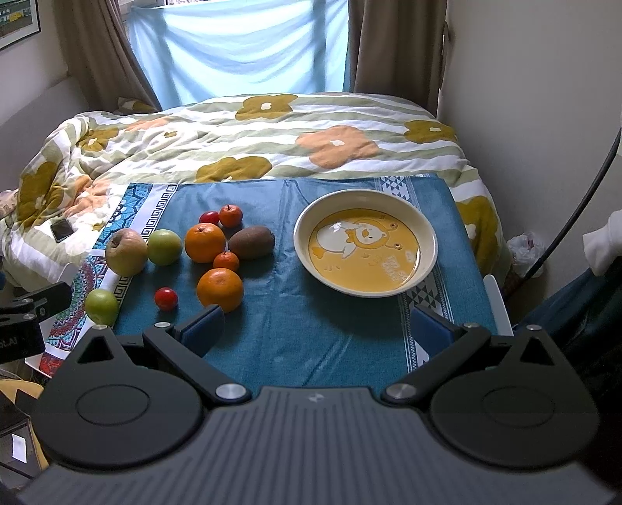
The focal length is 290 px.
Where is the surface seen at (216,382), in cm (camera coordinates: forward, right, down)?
(6.1, -2.4, 3.5)

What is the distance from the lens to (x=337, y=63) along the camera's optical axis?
1.486m

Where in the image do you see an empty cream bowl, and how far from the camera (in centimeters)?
(307, 225), 43.0 centimeters

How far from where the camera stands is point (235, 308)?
0.356m

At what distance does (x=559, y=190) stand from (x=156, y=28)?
2088mm

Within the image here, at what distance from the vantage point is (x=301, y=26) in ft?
4.299

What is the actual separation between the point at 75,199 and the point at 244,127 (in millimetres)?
767

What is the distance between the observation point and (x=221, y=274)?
13.50 inches

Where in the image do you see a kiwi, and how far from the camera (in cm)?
(252, 242), 39.6 cm

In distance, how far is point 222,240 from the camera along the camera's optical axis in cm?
39.9

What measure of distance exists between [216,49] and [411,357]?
1.770 meters

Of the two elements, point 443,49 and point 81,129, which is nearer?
point 81,129

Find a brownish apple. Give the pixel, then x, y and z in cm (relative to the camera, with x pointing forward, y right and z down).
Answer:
(126, 251), at (35.5, -27.0, 1.9)

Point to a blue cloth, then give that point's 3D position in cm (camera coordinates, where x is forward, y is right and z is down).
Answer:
(311,350), at (31.8, -0.4, 12.8)

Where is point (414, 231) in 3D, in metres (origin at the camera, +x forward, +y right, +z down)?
(0.429, 0.154, -0.011)

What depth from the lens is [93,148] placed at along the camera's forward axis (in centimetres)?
99.8

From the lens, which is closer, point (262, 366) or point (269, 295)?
point (262, 366)

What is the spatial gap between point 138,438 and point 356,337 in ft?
1.027

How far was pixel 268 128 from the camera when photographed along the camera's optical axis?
1090 mm

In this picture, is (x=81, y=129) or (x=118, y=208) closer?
(x=118, y=208)

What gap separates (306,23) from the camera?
129.7 centimetres
